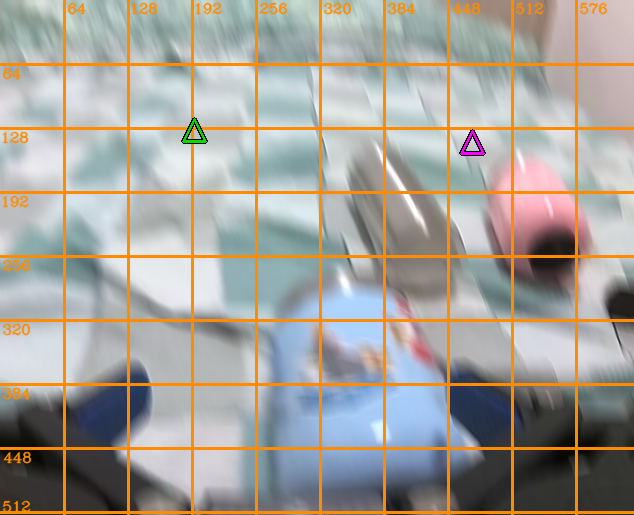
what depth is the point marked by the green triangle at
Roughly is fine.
Approx. 569 millimetres.

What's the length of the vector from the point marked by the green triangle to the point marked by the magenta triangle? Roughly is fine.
Approx. 403 millimetres.

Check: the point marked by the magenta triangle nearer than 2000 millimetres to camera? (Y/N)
Y.

